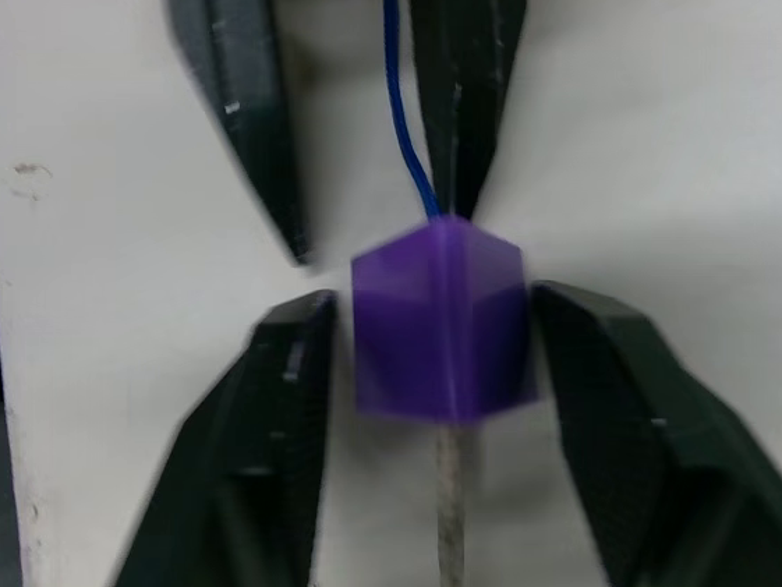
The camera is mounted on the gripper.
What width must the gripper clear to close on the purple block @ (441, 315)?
around 1.1 in
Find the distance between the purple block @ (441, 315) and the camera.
around 3.0 in
